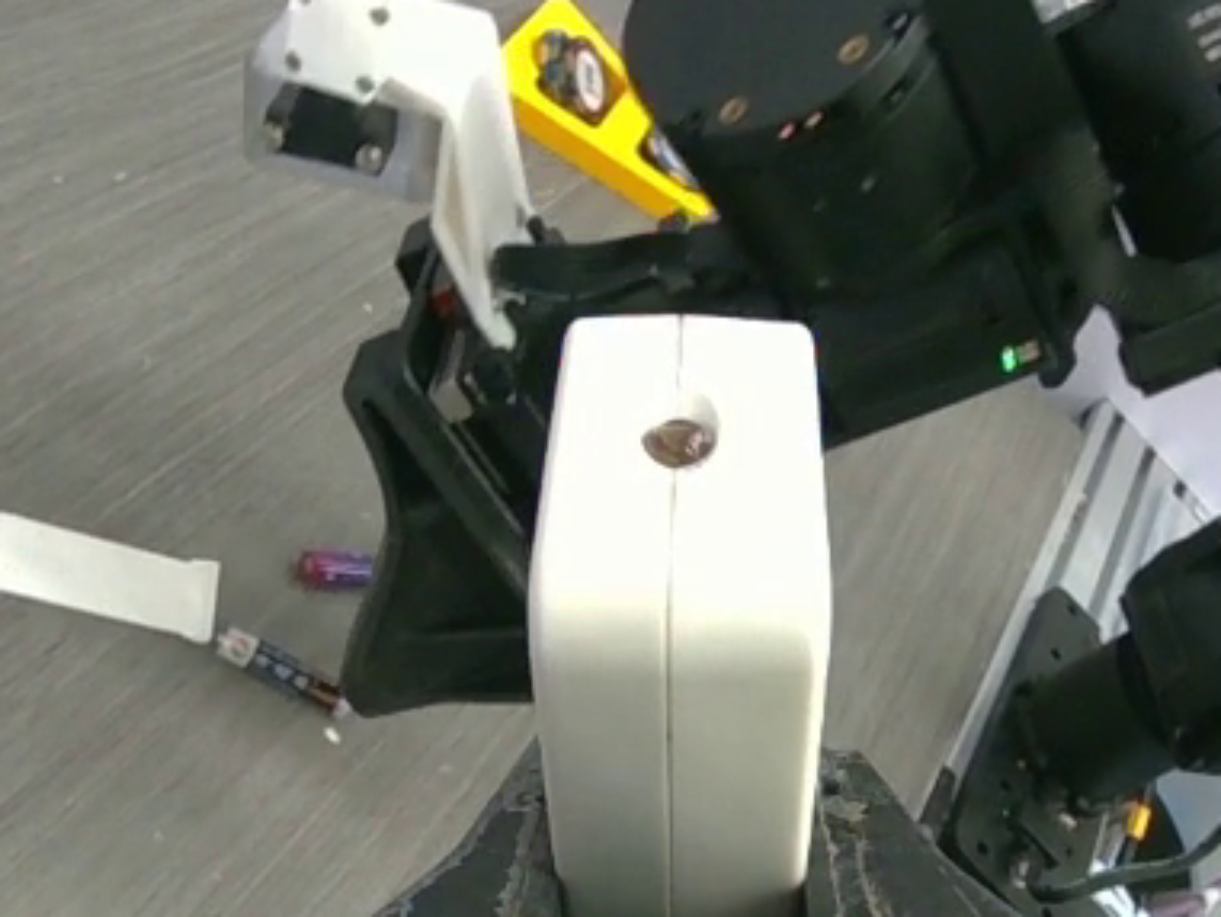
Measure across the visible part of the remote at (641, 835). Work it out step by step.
True size ≈ 1.9 cm
Endpoints: (549, 835), (809, 835)
Size in pixels = 809 − 549 = 260 px
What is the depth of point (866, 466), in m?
0.664
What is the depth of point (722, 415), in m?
0.098
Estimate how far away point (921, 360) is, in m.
0.295
